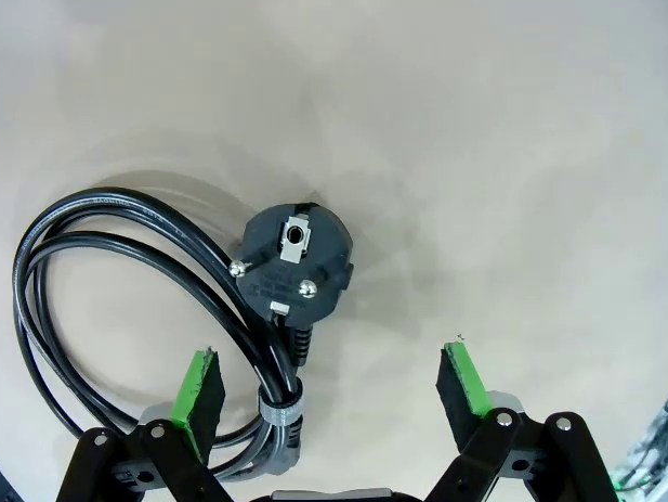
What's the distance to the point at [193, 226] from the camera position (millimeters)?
about 129 mm
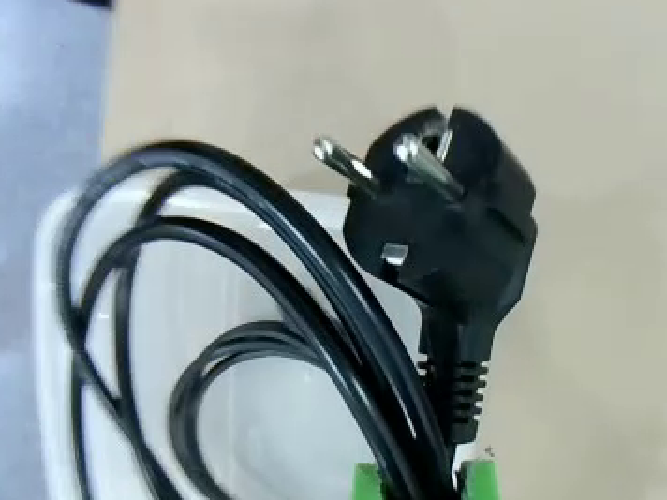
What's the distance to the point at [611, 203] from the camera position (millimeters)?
about 319 mm
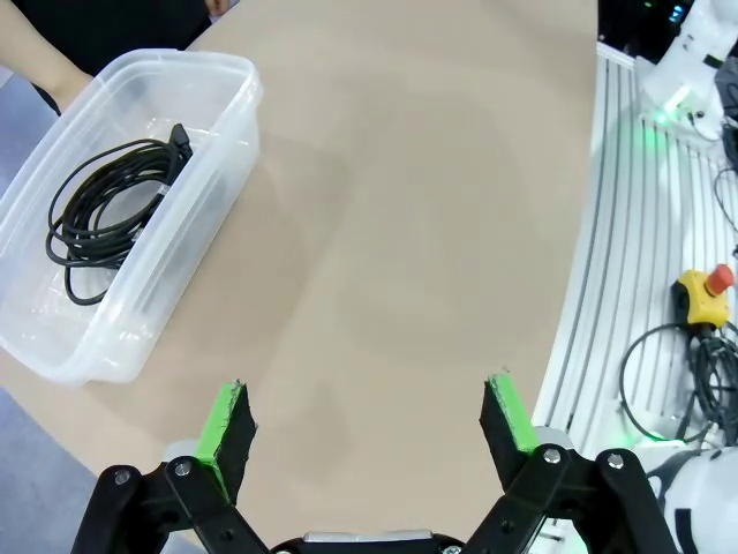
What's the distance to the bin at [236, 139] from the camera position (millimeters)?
about 348 mm
